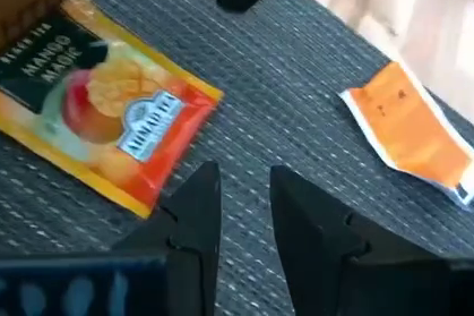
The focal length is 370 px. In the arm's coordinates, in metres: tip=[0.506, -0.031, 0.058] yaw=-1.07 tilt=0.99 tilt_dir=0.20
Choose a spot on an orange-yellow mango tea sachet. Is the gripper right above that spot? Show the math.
Orange-yellow mango tea sachet: at (95, 118)
Spot straight below the gripper: (205, 213)
Error right in the image ≈ -0.045 m
Error up in the image ≈ 0.029 m
Image right, in the arm's axes = (cos(yaw), sin(yaw)) = (cos(-1.07), sin(-1.07)) = (0.480, -0.877)
Image up, in the arm's axes = (-sin(yaw), cos(yaw)) = (0.877, 0.480)
Move = error right × image right + error up × image up = -0.045 × (0.480, -0.877) + 0.029 × (0.877, 0.480) = (0.004, 0.053) m
New position = tip + move = (0.506, -0.031) + (0.004, 0.053) = (0.510, 0.022) m
Length of the move = √(0.004² + 0.053²) = 0.053 m
Lined up (within 0.02 m)? 0.053 ≥ 0.02, so no
